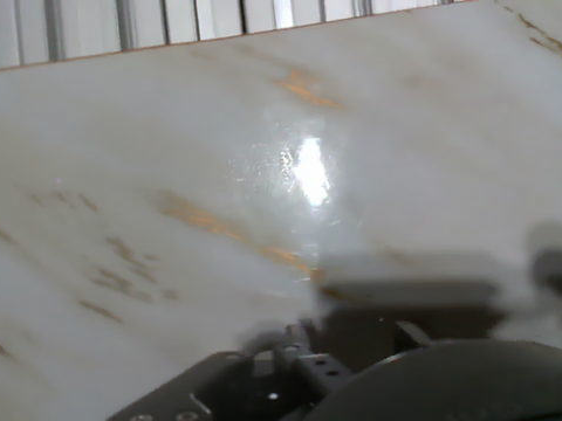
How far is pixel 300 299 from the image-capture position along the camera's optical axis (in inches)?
11.67

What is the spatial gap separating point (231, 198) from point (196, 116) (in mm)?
52

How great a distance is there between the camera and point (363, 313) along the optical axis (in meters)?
0.29

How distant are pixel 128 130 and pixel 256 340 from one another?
142 millimetres

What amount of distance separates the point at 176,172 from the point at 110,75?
2.76 inches

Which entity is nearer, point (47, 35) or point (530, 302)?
point (530, 302)

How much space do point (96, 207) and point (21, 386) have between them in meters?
0.11

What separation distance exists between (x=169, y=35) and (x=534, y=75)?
205 mm

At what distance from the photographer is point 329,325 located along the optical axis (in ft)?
0.97

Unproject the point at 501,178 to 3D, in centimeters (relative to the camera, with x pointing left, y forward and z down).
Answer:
(-11.9, 29.2, -1.7)

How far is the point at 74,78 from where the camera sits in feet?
1.02

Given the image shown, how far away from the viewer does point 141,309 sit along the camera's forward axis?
30.1 cm

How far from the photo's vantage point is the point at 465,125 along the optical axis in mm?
294

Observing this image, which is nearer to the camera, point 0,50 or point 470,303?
point 470,303

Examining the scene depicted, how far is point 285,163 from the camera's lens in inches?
11.80

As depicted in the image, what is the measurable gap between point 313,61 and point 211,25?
0.210ft

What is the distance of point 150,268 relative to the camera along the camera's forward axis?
0.990 feet

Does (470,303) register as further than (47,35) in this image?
No

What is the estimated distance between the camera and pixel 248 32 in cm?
30.7

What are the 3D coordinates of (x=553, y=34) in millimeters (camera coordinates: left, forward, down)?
(-147, 293, -95)

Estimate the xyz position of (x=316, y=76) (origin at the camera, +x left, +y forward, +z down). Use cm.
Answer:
(-2.0, 30.1, -7.6)
